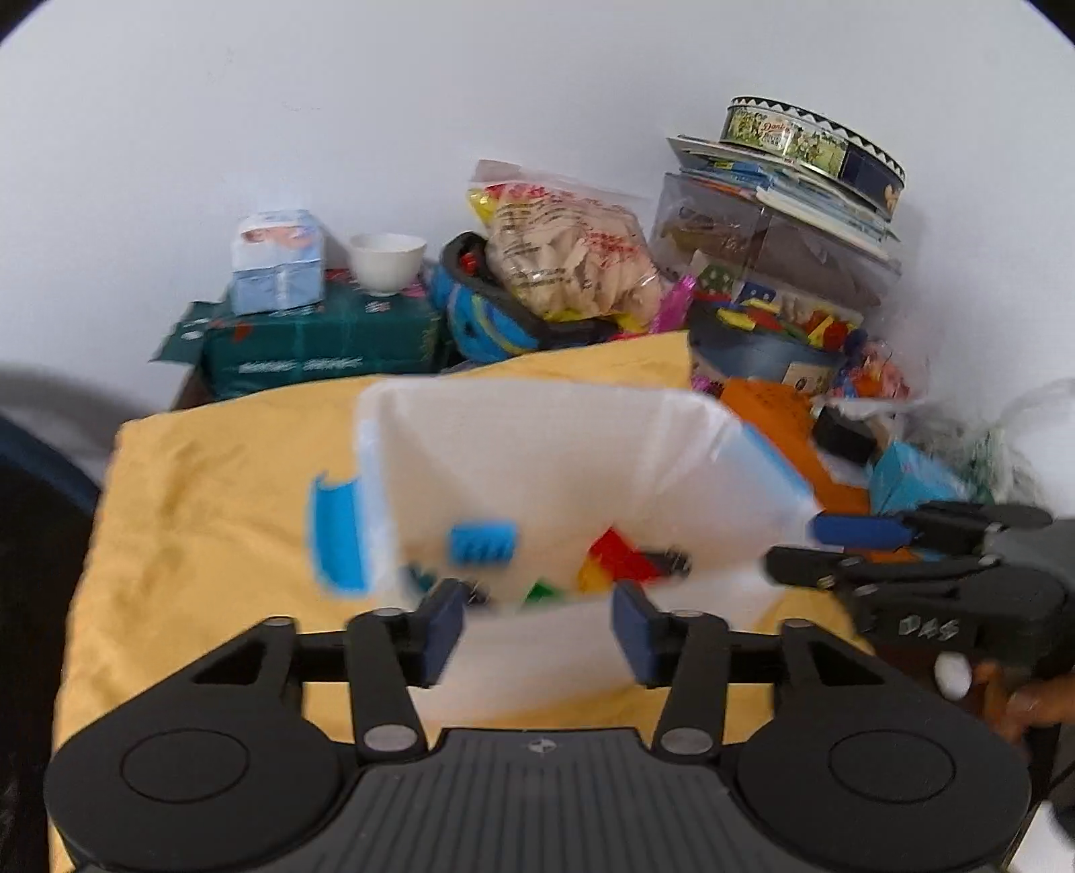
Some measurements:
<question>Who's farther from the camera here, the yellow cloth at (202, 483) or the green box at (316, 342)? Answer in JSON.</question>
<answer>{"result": "green box"}</answer>
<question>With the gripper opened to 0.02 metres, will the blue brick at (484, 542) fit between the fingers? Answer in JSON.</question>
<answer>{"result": false}</answer>
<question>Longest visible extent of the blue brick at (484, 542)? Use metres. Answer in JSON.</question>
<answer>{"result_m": 0.05}</answer>
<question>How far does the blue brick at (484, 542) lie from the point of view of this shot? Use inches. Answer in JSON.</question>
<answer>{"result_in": 14}</answer>
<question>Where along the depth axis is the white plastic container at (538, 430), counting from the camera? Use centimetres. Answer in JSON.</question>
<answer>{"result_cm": 35}</answer>
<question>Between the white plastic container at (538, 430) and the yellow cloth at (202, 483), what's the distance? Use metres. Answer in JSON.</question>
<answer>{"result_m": 0.27}</answer>
